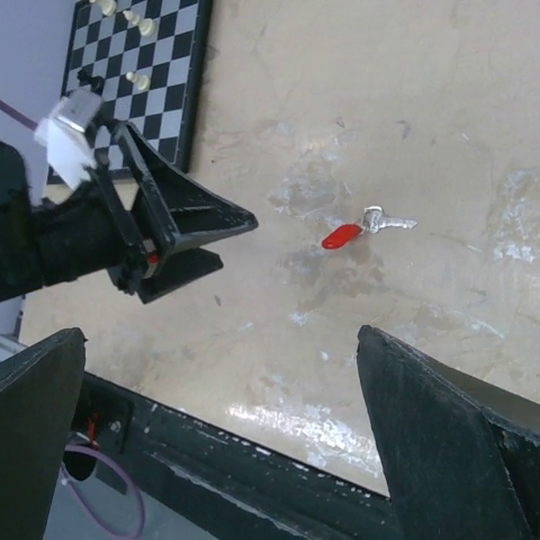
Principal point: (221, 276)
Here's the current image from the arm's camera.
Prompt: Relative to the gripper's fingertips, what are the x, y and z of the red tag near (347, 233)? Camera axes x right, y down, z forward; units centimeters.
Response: (12.2, -6.8, 32.2)

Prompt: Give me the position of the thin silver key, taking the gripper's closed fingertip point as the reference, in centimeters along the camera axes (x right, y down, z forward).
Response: (15.0, -7.8, 32.1)

